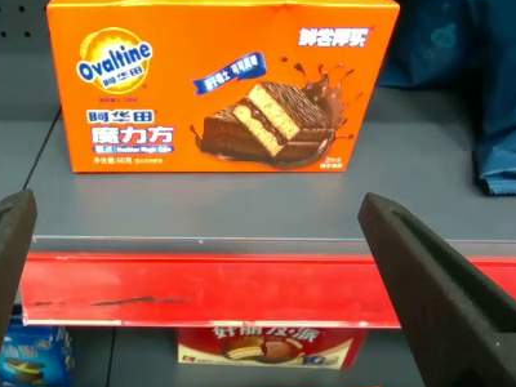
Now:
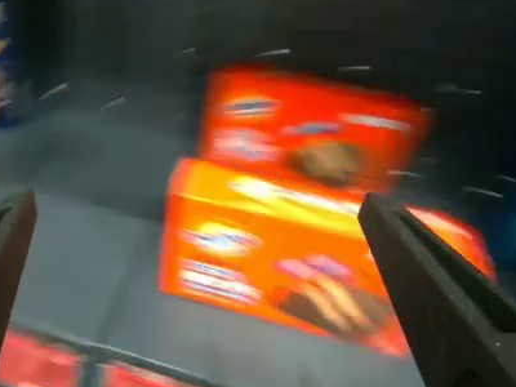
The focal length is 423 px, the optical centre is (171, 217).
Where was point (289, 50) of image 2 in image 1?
out of view
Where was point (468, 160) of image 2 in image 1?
hidden
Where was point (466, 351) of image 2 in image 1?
on the gripper
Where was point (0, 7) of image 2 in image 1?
out of view
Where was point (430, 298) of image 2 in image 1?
on the gripper
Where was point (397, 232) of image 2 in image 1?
on the gripper
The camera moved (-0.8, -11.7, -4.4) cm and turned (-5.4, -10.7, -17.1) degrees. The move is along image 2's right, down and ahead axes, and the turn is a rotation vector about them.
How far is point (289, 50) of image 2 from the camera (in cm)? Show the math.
Same point in image 1: out of view, so can't triangulate
Depth by eye ≈ 41.5 cm
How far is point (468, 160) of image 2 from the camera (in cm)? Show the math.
Same point in image 1: hidden, so can't triangulate
Depth by eye ≈ 42.4 cm
